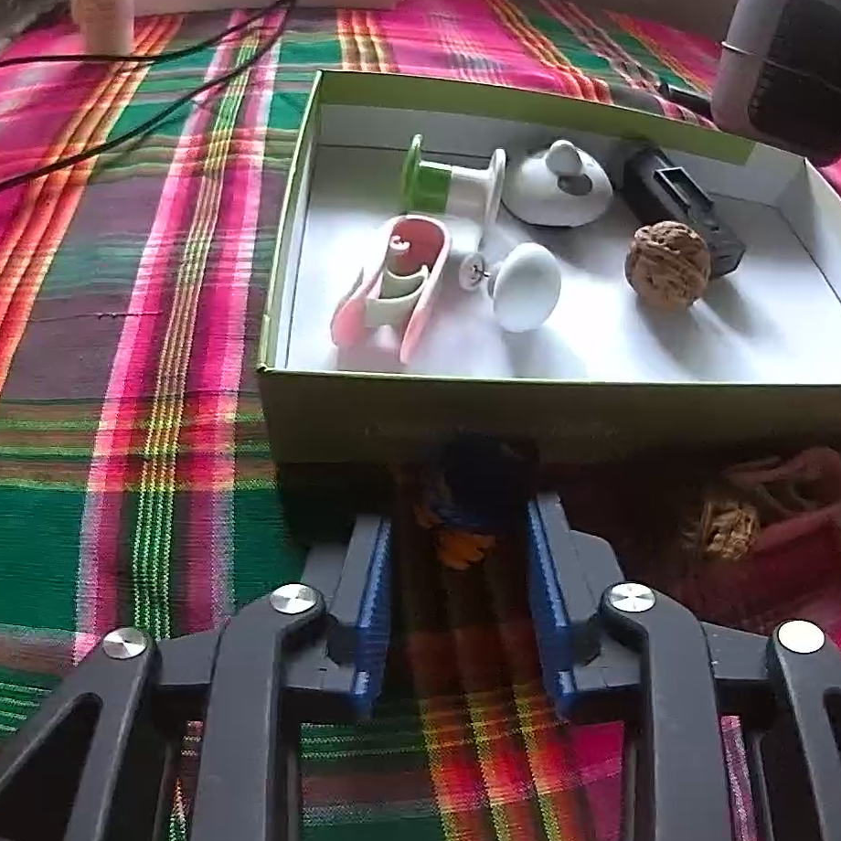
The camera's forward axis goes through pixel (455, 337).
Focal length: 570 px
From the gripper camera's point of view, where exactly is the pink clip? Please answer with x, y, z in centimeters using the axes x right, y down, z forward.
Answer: (-1.8, -1.7, 15.4)
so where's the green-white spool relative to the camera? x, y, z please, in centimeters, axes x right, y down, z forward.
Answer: (-0.1, -5.3, 17.2)
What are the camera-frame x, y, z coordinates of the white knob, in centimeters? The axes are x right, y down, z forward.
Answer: (1.9, -1.7, 15.5)
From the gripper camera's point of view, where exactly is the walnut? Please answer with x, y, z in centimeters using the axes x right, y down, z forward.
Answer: (6.8, -2.6, 17.1)
